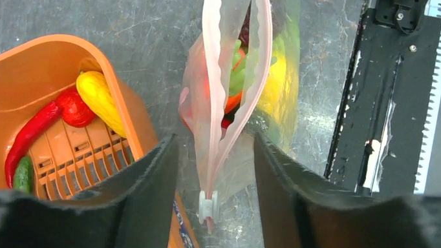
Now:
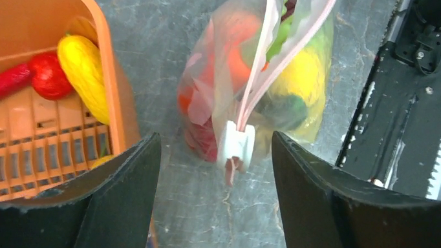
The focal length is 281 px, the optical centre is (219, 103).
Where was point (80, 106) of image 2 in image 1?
[105, 127]
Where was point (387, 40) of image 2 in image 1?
[368, 7]
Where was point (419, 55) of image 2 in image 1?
[399, 17]
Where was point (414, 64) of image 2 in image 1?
[396, 26]
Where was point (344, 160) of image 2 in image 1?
[341, 128]
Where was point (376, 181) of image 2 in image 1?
[373, 142]
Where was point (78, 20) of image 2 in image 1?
[87, 60]
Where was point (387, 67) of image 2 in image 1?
[370, 34]
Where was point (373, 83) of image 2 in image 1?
[359, 52]
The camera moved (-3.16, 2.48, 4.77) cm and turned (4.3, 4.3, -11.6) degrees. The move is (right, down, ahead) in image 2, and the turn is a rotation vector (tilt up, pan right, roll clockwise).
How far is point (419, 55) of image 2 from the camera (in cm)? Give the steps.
Same point in image 1: (399, 17)
Lens distortion: small
With the camera's turn undone = (399, 17) rotated by (-4.3, -4.3, 11.6) degrees = (379, 76)
Parallax in x = 379 - 419 = -40 px
Pixels from centre = 379 - 219 = 160 px
Depth = (focal length * move right - pixels from centre * move ahead) / parallax = (281 * (-3.16) - 160 * 4.77) / (-40) = (-887.96 - 763.2) / (-40) = -1651.16 / (-40) = 41.3 cm
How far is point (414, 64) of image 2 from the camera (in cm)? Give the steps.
Same point in image 1: (396, 26)
Lens distortion: small
With the camera's turn undone = (396, 26) rotated by (-4.3, -4.3, 11.6) degrees = (375, 84)
Parallax in x = 375 - 414 = -39 px
Pixels from centre = 375 - 219 = 156 px
Depth = (focal length * move right - pixels from centre * move ahead) / parallax = (281 * (-3.16) - 156 * 4.77) / (-39) = (-887.96 - 744.12) / (-39) = -1632.08 / (-39) = 41.8 cm
